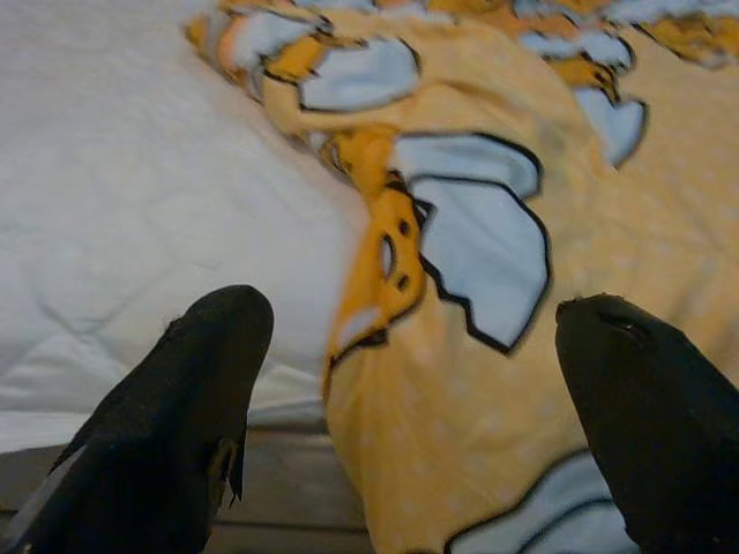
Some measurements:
The spot at pixel (187, 404) or the spot at pixel (378, 216), farther from camera?
1: the spot at pixel (187, 404)
2: the spot at pixel (378, 216)
2
The spot at pixel (717, 122) or the spot at pixel (580, 473), farther from camera?
1: the spot at pixel (580, 473)
2: the spot at pixel (717, 122)
2
The spot at pixel (404, 110) or the spot at pixel (485, 307), farther from camera?
1: the spot at pixel (404, 110)
2: the spot at pixel (485, 307)
1
Tell me the distance from the viewpoint to the spot at pixel (166, 277).
1: 12.6 centimeters
2: 37.5 centimeters
3: 21.8 centimeters
2
